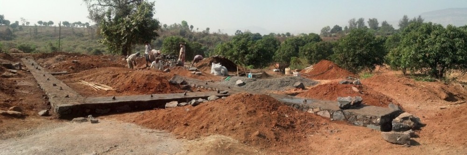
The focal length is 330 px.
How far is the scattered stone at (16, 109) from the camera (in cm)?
677.7
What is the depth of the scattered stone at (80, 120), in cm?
636.3
